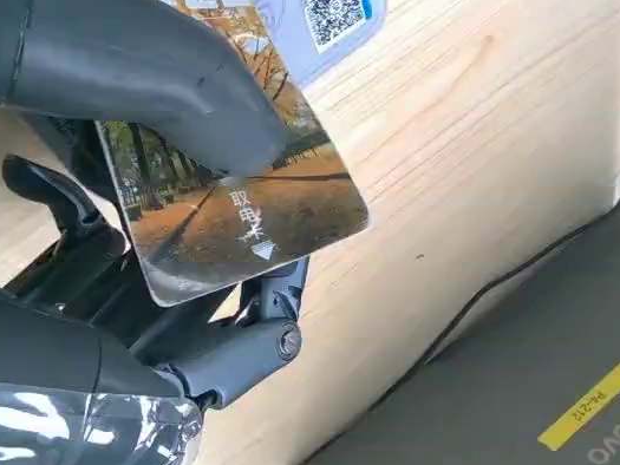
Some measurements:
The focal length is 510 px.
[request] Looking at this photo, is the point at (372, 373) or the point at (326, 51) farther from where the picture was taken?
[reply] The point at (372, 373)
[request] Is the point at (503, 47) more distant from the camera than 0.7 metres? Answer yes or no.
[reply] No
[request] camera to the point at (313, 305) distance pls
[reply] Approx. 0.317 metres
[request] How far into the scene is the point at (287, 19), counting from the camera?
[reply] Approx. 0.176 metres
